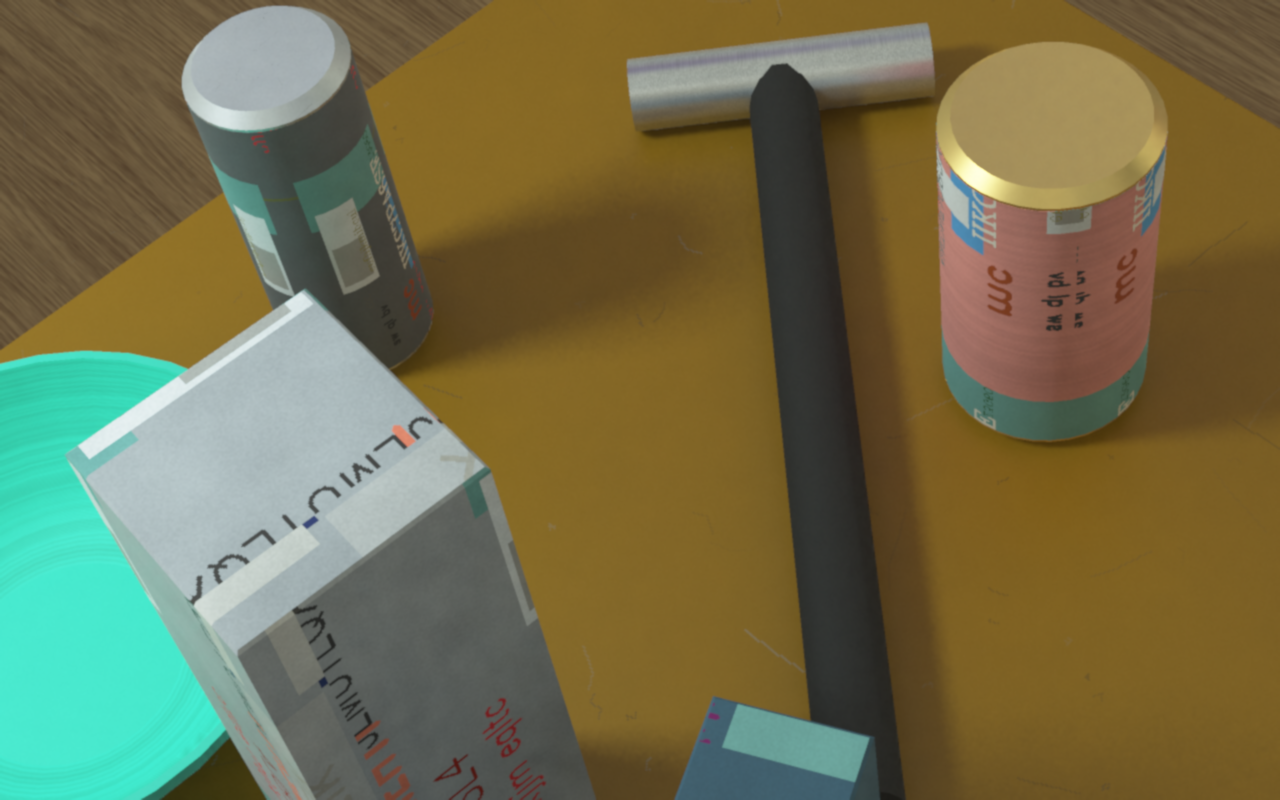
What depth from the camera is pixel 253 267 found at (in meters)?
0.805

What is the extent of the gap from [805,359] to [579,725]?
5.51 inches

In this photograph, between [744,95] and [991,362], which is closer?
[991,362]

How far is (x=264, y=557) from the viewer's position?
462 mm

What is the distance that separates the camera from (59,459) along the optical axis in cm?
73.6

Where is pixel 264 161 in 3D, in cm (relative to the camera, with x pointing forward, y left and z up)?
(67.4, 11.5, 7.3)

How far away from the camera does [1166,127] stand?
63.3 centimetres

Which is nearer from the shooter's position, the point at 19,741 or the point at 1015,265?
the point at 1015,265

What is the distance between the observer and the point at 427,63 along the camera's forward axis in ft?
2.812

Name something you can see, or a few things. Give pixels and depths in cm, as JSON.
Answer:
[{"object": "hammer", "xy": [810, 329], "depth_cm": 72.4}]

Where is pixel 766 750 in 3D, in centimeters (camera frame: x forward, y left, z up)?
(47.1, -2.7, -7.5)

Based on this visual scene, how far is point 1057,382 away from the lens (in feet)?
2.249

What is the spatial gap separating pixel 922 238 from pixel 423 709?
0.330 metres

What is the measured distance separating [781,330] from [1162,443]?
12.8 cm

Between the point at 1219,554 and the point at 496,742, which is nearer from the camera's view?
the point at 496,742

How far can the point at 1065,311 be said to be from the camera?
65.7 cm

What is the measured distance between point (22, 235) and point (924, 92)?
59.82 inches

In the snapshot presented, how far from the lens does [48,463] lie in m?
0.737
